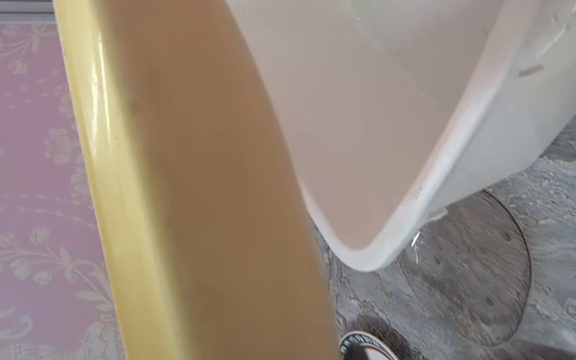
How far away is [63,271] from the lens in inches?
26.49

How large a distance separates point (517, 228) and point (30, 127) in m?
0.652

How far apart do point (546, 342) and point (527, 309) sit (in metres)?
0.026

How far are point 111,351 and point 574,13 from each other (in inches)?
27.64

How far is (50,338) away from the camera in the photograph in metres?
0.660

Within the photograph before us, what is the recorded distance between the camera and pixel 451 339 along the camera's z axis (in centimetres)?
47.3

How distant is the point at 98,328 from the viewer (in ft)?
2.255

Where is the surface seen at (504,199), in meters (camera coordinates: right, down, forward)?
(0.190, 0.014, 0.381)

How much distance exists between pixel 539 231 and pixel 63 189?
0.625 m

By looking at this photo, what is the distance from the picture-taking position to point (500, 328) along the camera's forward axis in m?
0.414

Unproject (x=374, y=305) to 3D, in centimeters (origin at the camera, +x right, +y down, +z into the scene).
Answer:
(11.0, 14.3, 57.3)

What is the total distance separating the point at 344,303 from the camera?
631 millimetres

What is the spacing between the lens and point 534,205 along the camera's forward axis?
0.358 meters

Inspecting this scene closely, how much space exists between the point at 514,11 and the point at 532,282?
0.288 metres

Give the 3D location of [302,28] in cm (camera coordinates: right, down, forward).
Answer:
(1.6, -15.3, 45.7)

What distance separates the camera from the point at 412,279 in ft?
1.650

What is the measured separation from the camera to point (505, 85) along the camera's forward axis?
0.559 ft
